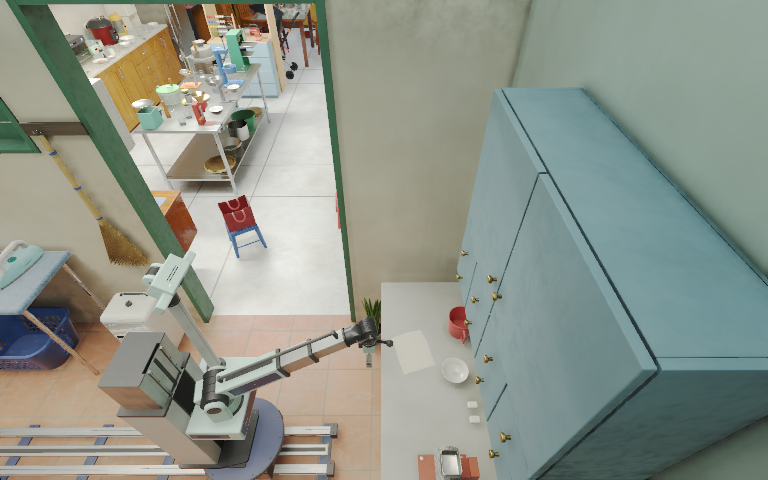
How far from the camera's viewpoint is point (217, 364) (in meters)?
1.74

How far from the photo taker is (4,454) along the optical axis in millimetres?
2116

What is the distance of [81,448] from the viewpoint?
213.6 cm

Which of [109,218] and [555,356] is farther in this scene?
[109,218]

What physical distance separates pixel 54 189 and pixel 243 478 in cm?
177.0

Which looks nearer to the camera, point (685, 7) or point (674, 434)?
point (674, 434)

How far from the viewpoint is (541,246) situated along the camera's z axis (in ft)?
2.29

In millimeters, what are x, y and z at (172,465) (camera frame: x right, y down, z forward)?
(-1183, 1261, 2062)

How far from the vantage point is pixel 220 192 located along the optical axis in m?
3.92

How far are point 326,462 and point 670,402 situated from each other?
2.05 m

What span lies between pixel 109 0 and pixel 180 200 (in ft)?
5.20

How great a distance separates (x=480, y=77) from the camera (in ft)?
5.00

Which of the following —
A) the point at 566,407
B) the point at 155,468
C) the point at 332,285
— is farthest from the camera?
the point at 332,285

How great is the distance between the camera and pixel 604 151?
2.494 feet

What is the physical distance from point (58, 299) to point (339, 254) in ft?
6.64

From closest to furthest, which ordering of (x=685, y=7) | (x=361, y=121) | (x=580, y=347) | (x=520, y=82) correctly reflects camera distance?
(x=580, y=347)
(x=685, y=7)
(x=520, y=82)
(x=361, y=121)

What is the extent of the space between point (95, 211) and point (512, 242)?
213.9 centimetres

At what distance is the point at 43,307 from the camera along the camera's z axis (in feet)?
8.36

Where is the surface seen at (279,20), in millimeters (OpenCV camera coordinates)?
(-1591, -3342, 5614)

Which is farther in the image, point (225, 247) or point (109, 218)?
point (225, 247)

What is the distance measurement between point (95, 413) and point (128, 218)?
1.28 m

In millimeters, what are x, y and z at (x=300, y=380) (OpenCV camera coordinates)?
(-555, 934, 2451)

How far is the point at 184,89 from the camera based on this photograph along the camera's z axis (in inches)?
153.15
